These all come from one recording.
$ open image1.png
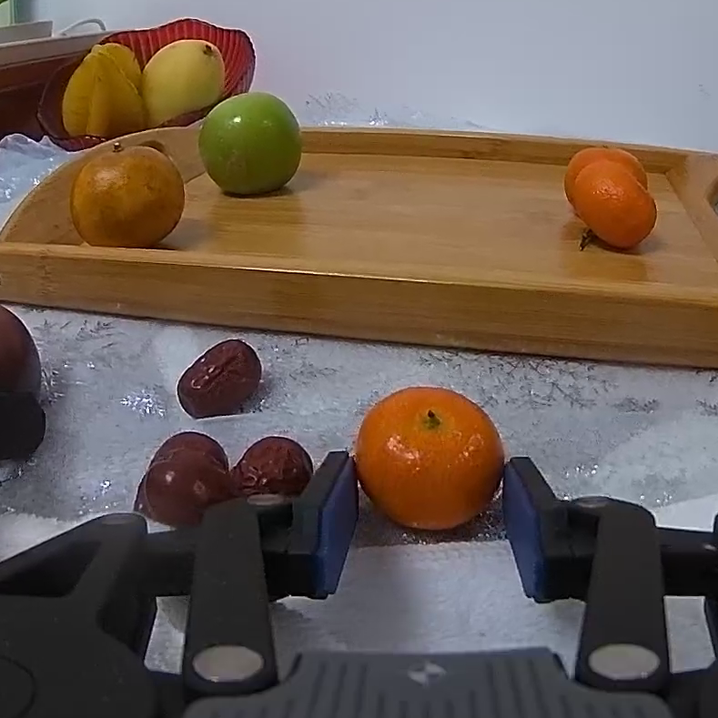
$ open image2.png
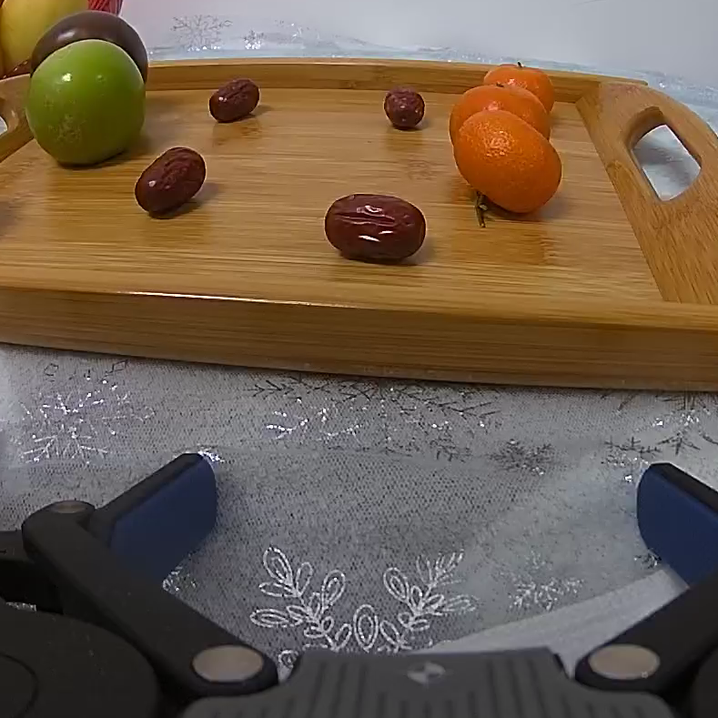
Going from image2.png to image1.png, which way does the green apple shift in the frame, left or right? right
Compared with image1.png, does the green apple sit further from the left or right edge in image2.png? right
